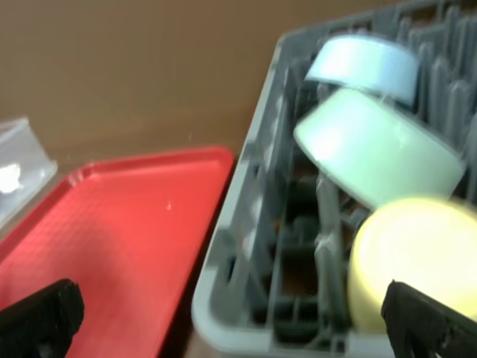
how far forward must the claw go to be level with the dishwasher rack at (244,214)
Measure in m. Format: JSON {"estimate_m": 0.112}
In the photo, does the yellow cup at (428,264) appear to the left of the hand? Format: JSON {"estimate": false}
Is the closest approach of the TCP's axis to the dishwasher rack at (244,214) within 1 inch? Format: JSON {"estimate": false}
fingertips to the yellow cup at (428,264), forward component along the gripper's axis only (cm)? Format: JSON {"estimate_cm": 3.2}
